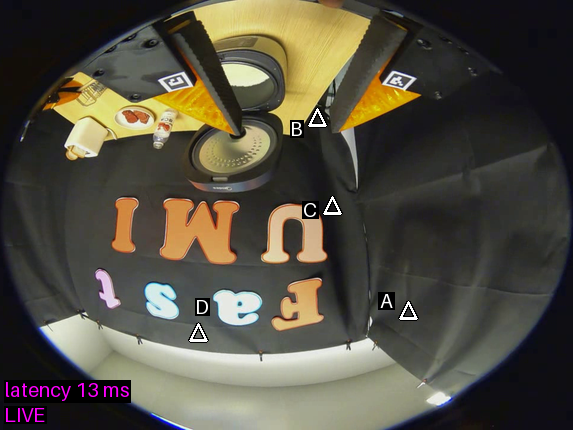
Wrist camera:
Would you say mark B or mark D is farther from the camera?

mark B

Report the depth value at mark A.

62.6 centimeters

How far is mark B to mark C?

67.1 centimeters

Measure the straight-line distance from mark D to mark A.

104.6 centimeters

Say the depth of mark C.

102.8 centimeters

